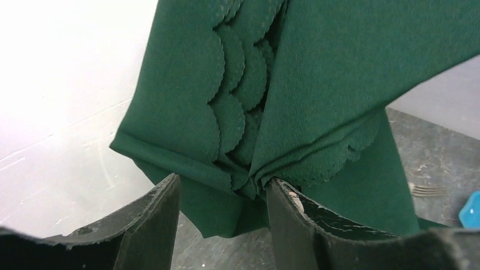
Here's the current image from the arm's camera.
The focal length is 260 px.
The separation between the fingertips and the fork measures 44 centimeters.
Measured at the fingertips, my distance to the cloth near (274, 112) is 5 centimeters.
